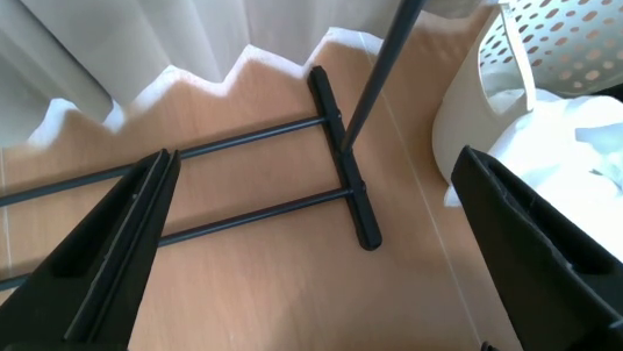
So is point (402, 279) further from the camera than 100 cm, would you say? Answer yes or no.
No.
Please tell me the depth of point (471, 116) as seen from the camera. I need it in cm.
59.5 cm.
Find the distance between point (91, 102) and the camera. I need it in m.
0.709 m.
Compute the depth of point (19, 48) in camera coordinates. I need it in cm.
58.3 cm.
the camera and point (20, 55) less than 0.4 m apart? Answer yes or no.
No.
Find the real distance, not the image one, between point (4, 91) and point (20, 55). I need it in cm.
10.3 cm.
